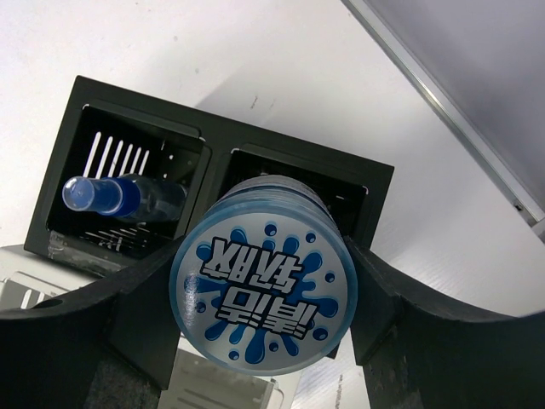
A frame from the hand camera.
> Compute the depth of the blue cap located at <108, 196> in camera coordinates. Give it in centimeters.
The blue cap located at <108, 196> sits about 17 centimeters away.
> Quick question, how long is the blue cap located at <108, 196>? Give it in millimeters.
Somewhere around 41 millimeters.
